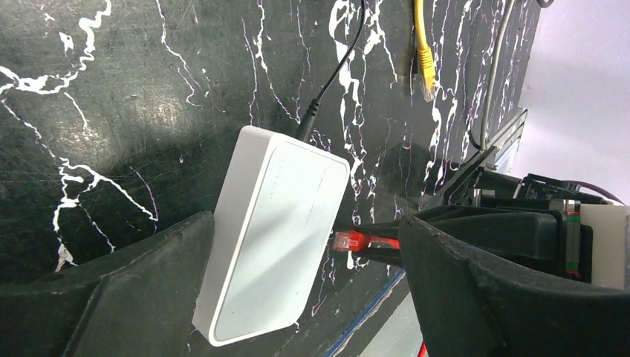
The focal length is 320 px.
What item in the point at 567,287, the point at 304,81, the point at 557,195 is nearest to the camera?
the point at 567,287

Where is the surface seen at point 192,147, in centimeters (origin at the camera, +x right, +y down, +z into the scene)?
(-4.9, -1.4, 13.5)

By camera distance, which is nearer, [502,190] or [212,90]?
[212,90]

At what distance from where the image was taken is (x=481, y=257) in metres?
0.091

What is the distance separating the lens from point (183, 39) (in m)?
0.120

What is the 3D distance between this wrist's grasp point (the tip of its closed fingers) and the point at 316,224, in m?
0.029

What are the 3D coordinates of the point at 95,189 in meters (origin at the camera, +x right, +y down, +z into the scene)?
(-0.075, 0.003, 0.112)

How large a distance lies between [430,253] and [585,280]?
0.102 metres

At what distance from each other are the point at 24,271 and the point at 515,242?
8.14 inches

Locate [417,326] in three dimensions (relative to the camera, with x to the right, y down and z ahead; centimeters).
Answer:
(17.0, 22.9, 50.3)

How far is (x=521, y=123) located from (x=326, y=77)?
63.0cm

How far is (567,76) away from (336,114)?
0.604m

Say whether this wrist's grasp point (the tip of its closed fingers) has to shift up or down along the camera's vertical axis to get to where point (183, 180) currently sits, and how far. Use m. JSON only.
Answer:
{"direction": "up", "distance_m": 0.018}

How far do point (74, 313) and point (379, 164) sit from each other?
0.228 m

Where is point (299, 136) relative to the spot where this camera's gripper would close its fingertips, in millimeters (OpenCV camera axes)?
(-3, -42, 26)

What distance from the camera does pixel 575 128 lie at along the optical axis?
1.968 feet

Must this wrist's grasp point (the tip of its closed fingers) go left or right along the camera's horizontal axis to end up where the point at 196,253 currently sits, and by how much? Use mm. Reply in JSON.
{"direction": "left", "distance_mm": 43}

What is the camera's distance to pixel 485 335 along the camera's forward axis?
0.251ft

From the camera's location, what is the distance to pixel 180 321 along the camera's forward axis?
11.3 centimetres

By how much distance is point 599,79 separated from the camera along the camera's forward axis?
54.7 cm

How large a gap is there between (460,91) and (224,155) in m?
0.304

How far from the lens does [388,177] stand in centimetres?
28.1

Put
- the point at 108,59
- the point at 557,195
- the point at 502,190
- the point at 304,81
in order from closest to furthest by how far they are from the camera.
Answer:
the point at 108,59 → the point at 304,81 → the point at 557,195 → the point at 502,190

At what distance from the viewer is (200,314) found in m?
0.146

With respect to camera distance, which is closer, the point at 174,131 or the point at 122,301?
the point at 122,301

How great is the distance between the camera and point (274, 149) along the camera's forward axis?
13.7 centimetres

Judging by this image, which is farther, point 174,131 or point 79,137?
point 174,131
